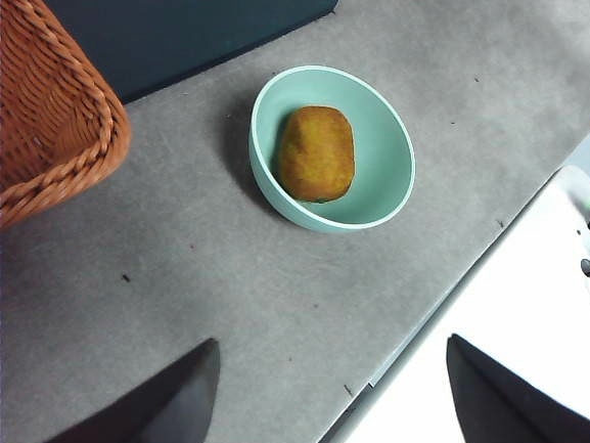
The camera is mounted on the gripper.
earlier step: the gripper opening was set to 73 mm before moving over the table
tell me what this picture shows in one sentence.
it's a view from above of a grey surface with a light green bowl holding a brown lumpy object, next to a woven basket and a white object, with gripper fingers at the bottom.

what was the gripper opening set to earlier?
it was set to 73 mm.

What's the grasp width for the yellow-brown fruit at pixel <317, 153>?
about 5 centimetres

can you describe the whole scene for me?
a mint green bowl with a lumpy brown item in it sits on a grey speckled surface. there's a brown woven basket at the left, a dark flat-sided object along the top, and a white object at the lower right. two dark gripper fingers poke in from the bottom edge.

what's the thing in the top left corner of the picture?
a brown woven basket

